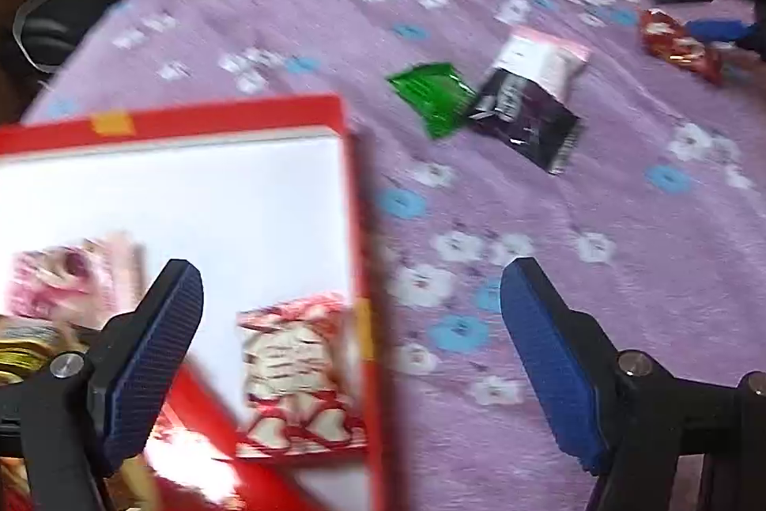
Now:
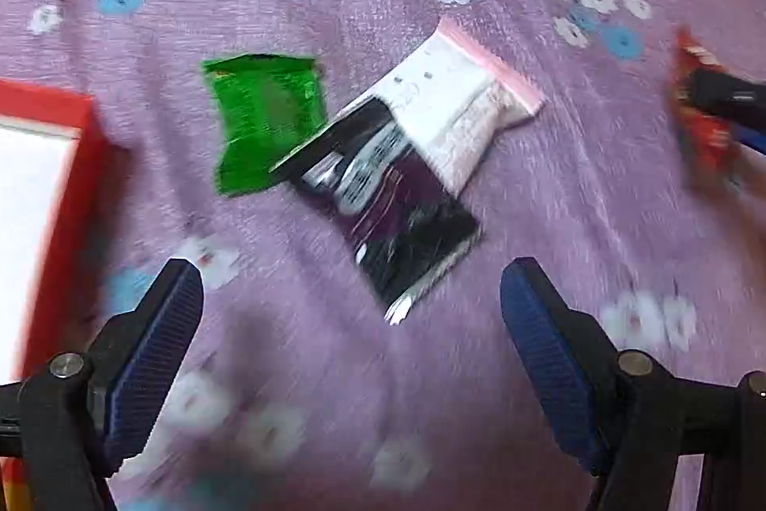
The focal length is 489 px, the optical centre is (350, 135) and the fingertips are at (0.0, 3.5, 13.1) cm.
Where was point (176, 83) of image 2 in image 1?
[371, 96]
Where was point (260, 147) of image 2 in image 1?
[447, 104]
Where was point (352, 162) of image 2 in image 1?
[500, 96]
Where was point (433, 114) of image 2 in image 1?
[531, 70]
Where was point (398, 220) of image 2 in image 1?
[536, 122]
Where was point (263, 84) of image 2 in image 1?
[429, 79]
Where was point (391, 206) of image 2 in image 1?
[531, 114]
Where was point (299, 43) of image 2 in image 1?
[435, 61]
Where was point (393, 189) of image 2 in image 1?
[528, 103]
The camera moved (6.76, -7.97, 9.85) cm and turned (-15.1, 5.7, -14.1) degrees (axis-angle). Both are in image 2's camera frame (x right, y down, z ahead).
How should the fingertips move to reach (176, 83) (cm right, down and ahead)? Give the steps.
Match in image 1: (371, 96)
Lens distortion: small
With the camera's turn undone = (371, 96) rotated by (15.1, -5.7, 14.1) degrees = (348, -38)
Disparity in x = 348 - 176 = 172 px
Pixels from centre = 348 - 350 = -2 px
Depth = (focal length * move right - pixels from centre * move ahead) / disparity = (489 * 6.76 - (-2) * 9.85) / 172 = (3305.64 - (-19.7)) / 172 = 3325.34 / 172 = 19.3 cm
Right of the camera: about -7.2 cm
Down from the camera: about -2.2 cm
Offset = (right, down, depth) - fingertips = (-7.2, -2.2, 19.3) - (0.0, 3.5, 13.1) = (-7.2, -5.7, 6.2) cm
Would the fingertips close on that exact spot? no
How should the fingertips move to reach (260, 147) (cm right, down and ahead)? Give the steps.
Match in image 1: (447, 104)
Lens distortion: small
With the camera's turn undone = (447, 104) rotated by (15.1, -5.7, 14.1) degrees = (422, -8)
Disparity in x = 422 - 260 = 162 px
Pixels from centre = 422 - 350 = 72 px
Depth = (focal length * move right - pixels from centre * move ahead) / disparity = (489 * 6.76 - 72 * 9.85) / 162 = (3305.64 - 709.2) / 162 = 2596.44 / 162 = 16.0 cm
Right of the camera = (x - centre x) * depth / focal length = (260 - 350) * 16.0 / 489 = -2.9 cm
Down from the camera = (y - centre y) * depth / focal length = (147 - 135) * 16.0 / 489 = 0.4 cm
Offset = (right, down, depth) - fingertips = (-2.9, 0.4, 16.0) - (0.0, 3.5, 13.1) = (-2.9, -3.1, 2.9) cm
Would the fingertips close on that exact spot? no
